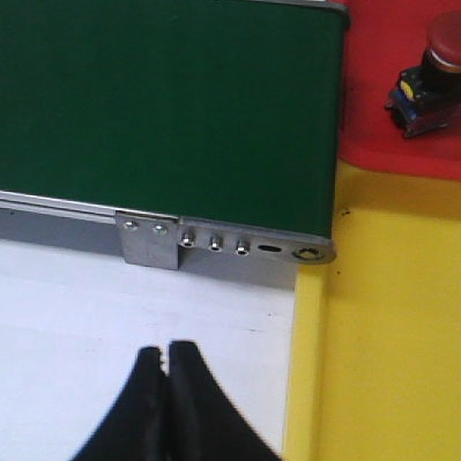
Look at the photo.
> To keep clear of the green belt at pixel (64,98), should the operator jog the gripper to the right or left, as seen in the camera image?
right
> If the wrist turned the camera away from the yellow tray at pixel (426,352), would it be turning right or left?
left
